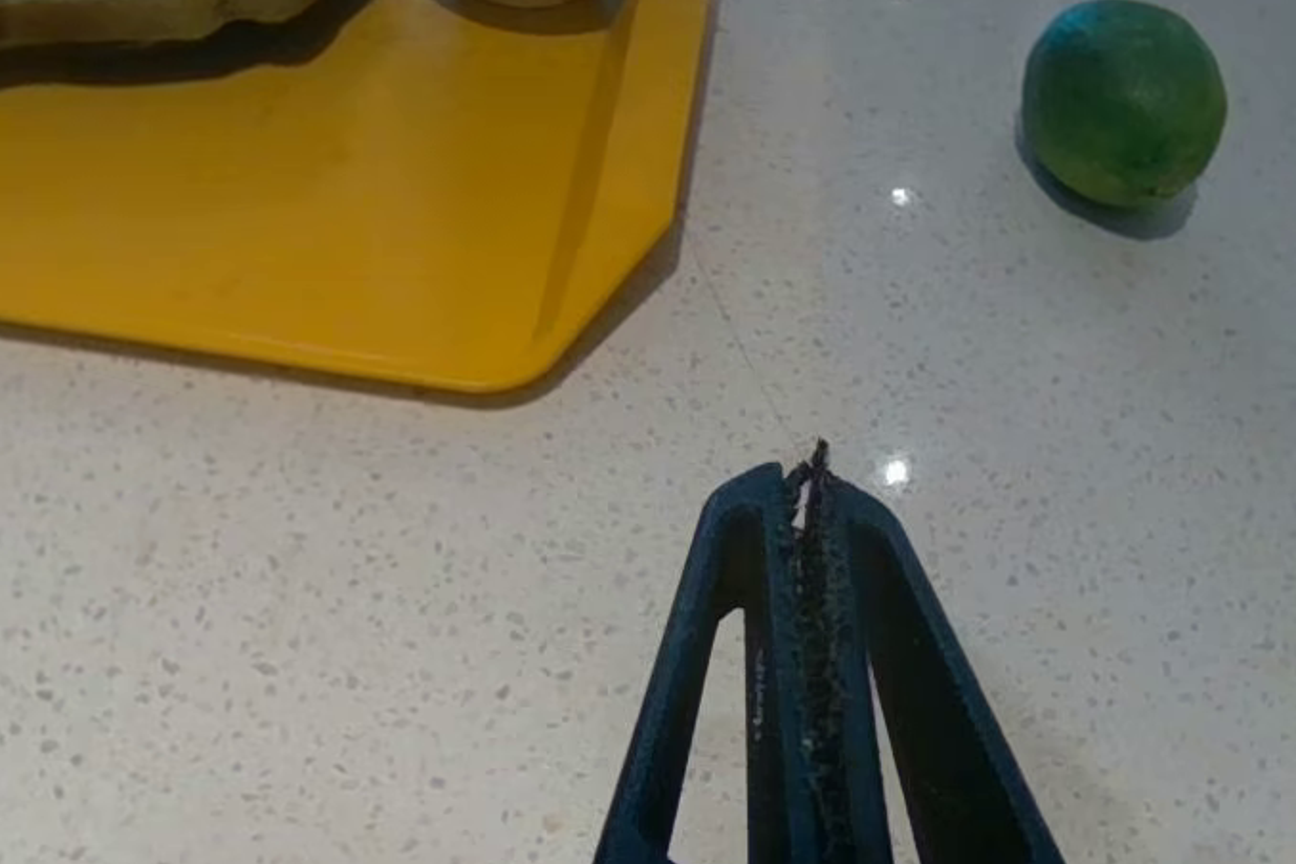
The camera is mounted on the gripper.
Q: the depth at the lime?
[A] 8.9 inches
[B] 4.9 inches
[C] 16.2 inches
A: C
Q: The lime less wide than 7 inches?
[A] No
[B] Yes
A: B
